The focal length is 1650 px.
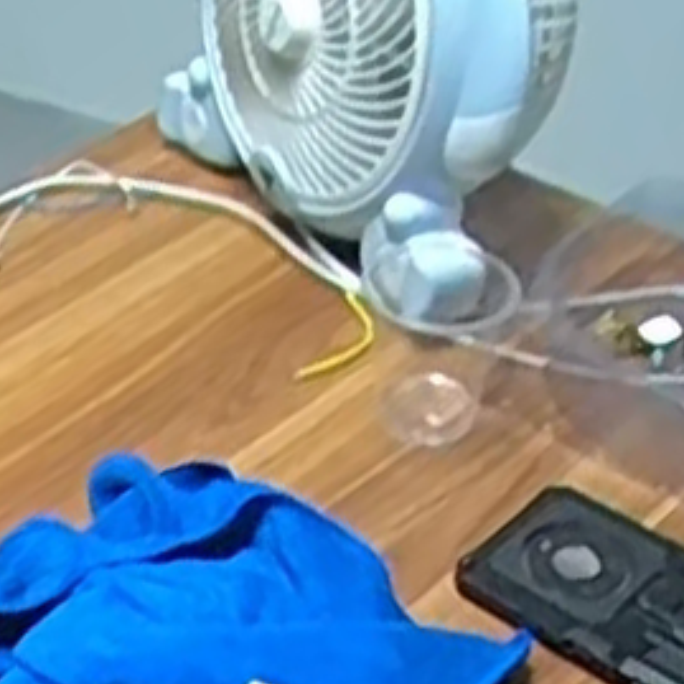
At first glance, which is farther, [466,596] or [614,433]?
[614,433]

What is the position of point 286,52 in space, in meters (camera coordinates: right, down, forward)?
(-0.030, -0.152, 0.883)

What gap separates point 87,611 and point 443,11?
36.4 cm

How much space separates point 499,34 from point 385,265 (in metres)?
0.13

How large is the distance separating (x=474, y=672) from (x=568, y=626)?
6.2 centimetres

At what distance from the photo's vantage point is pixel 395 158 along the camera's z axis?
84.8 centimetres

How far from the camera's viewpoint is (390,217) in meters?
0.85

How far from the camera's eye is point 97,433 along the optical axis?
779 millimetres

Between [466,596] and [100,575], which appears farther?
[466,596]

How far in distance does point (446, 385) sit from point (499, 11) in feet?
0.59

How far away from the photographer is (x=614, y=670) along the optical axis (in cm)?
66.6

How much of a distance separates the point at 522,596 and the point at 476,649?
5.2 cm

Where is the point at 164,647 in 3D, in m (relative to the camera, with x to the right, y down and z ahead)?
(-0.063, 0.109, 0.584)

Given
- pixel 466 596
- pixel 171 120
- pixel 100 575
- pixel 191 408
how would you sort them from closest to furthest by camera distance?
pixel 100 575 < pixel 466 596 < pixel 191 408 < pixel 171 120

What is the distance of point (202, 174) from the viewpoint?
100.3cm

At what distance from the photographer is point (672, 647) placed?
0.67 m

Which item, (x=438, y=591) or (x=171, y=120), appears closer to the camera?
(x=438, y=591)

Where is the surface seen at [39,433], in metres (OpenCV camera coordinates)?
(-0.144, 0.043, 0.778)

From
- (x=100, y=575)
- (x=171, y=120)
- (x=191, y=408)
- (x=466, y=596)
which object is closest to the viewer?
(x=100, y=575)

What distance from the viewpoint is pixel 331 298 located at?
901 millimetres

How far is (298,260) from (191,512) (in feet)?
0.87

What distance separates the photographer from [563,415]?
834 mm

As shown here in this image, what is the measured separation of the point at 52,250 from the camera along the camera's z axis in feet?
3.02
